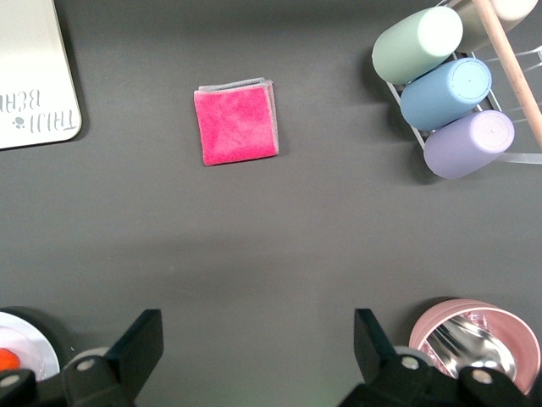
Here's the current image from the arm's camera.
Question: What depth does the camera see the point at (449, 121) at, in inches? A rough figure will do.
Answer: 17 in

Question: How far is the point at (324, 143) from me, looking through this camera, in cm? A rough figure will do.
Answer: 53 cm

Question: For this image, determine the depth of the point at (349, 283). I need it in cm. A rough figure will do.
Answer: 58 cm

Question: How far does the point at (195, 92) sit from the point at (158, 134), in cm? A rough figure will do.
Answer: 9 cm

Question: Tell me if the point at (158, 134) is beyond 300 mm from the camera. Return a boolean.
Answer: True

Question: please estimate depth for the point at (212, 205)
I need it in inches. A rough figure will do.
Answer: 22 in

